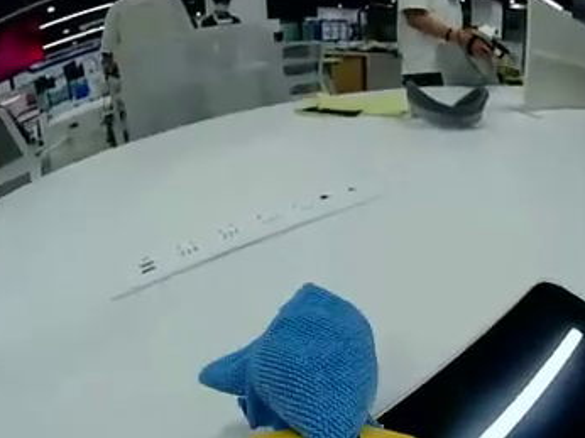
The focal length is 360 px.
Q: What distance separates the surface at (369,2) from the camera in mm? Just the number.
A: 5546
Q: What distance separates the surface at (453,301) from the camera in mm? Just the number.
A: 230
Q: What distance separates the surface at (252,147) from the camera in mm? Just the number.
A: 593
Q: What distance separates the surface at (252,357) from the camera in mm? Just the number.
A: 128
Q: What distance separates the surface at (347,330) from the camera in mm? Just the number.
A: 125
Q: What distance separates the surface at (352,54) from the camera in mm? Just the number.
A: 4250
